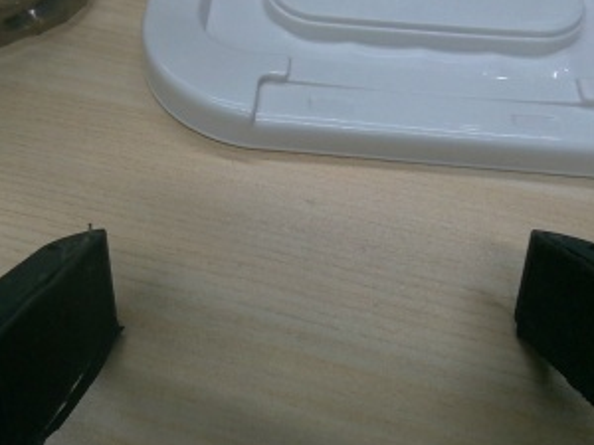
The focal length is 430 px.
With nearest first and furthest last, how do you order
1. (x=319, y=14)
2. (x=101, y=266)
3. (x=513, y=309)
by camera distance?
(x=101, y=266) < (x=513, y=309) < (x=319, y=14)

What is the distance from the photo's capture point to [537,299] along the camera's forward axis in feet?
0.27

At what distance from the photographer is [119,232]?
10.5 cm

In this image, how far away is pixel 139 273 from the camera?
10.1 centimetres

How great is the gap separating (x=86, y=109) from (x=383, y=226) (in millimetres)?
91

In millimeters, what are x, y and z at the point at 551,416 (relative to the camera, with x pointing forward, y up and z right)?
(91, -40, 52)

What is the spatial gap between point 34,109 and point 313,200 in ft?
0.28

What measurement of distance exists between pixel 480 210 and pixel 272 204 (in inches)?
2.11

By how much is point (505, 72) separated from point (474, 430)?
0.10m

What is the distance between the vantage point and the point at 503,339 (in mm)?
98

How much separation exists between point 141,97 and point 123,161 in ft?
0.07

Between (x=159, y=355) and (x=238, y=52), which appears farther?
(x=238, y=52)

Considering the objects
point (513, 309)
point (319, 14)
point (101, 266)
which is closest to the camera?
point (101, 266)

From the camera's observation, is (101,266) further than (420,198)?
No

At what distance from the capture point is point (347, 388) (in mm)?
91

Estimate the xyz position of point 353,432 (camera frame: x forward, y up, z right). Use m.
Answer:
(0.088, -0.042, 0.011)

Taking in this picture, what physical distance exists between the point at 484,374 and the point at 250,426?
0.166 feet

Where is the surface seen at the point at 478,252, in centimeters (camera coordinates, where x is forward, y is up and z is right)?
(10.7, -0.7, 4.4)

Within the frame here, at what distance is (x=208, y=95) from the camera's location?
110 mm

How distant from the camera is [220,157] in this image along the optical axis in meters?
0.12

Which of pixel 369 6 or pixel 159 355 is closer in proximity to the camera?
pixel 159 355

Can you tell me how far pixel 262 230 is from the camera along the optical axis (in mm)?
108

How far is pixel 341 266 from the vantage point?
10.4cm
